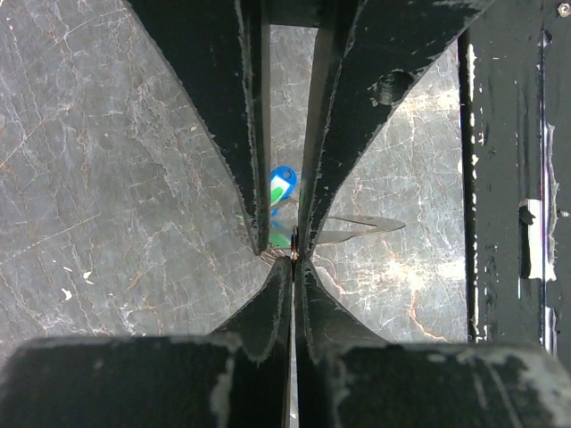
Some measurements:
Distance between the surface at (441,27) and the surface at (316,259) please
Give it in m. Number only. 0.277
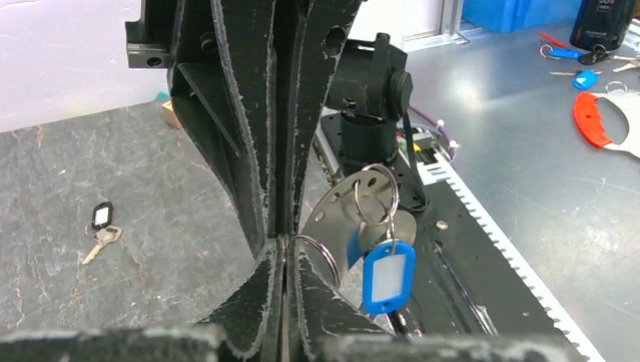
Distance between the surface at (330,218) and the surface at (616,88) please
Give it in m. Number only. 0.599
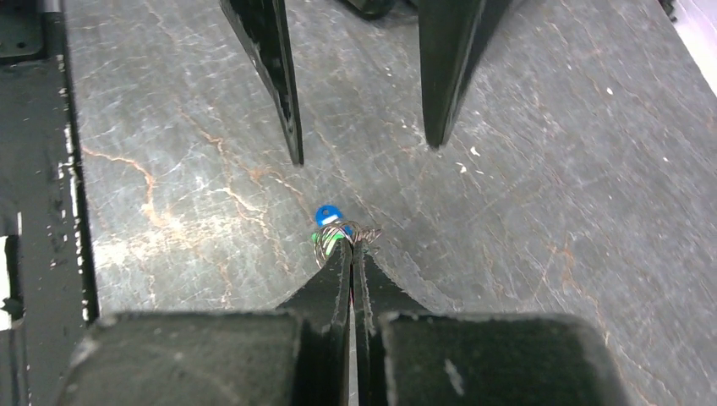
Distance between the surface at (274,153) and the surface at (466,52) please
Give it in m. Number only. 0.231
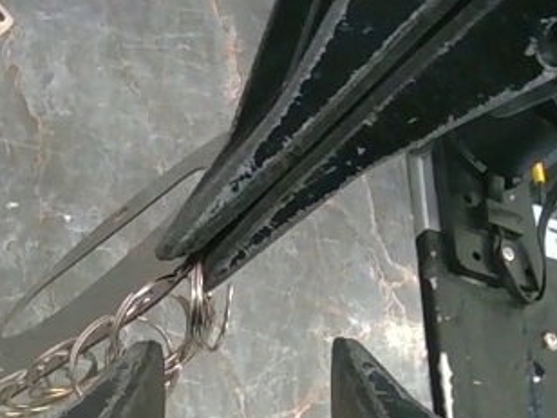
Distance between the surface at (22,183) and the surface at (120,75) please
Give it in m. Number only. 0.088
